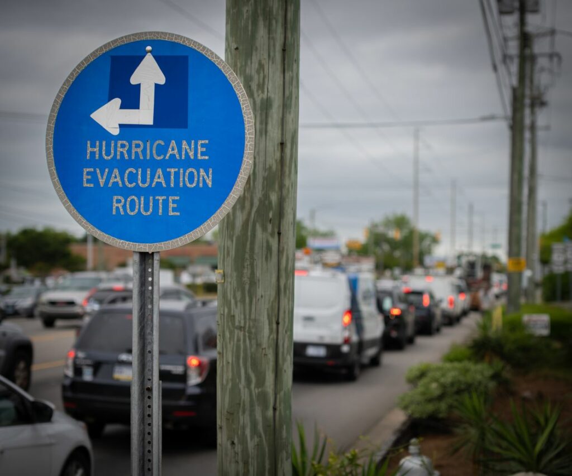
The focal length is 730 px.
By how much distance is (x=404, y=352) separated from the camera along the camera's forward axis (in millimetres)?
21141

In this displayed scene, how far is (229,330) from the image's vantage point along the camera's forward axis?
331 centimetres

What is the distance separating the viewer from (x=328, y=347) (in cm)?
1427

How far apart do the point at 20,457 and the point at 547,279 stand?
47596mm

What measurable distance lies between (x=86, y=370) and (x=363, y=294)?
28.1 feet

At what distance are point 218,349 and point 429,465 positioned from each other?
2.81 meters

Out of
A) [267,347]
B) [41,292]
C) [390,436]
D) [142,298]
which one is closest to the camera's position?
[142,298]

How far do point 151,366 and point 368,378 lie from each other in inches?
530

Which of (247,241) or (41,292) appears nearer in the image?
(247,241)

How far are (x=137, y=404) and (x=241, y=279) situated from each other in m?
0.90

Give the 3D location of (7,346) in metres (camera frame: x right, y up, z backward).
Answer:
(-4.17, -1.62, -10.88)

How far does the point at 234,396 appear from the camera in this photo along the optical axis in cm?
331

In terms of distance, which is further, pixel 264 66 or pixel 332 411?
pixel 332 411

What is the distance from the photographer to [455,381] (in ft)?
29.8

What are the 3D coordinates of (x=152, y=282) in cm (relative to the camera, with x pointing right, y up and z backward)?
(-48, -16, -259)

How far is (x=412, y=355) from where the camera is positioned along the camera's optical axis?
802 inches

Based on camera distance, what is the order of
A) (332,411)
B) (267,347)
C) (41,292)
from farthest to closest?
(41,292) > (332,411) > (267,347)

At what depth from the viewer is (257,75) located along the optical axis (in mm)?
3320

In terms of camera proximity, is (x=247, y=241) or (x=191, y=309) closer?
(x=247, y=241)

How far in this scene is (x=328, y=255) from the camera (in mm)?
24500

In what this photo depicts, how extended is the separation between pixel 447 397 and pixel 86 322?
4657 mm

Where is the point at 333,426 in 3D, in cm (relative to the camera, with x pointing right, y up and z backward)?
(67, -266, -1024)

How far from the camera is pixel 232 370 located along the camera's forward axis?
331 cm
